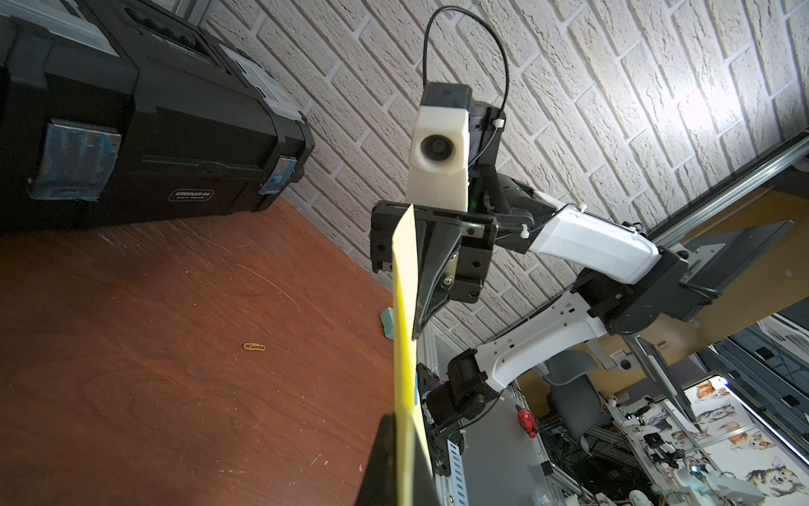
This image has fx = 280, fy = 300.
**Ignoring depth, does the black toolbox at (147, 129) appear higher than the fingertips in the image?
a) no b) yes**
b)

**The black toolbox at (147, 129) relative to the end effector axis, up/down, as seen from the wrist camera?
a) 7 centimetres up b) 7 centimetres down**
a)

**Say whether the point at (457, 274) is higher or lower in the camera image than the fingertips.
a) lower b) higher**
b)

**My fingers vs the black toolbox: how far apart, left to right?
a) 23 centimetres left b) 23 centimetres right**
a)

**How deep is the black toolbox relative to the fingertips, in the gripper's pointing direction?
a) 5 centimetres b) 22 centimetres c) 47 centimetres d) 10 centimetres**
b)

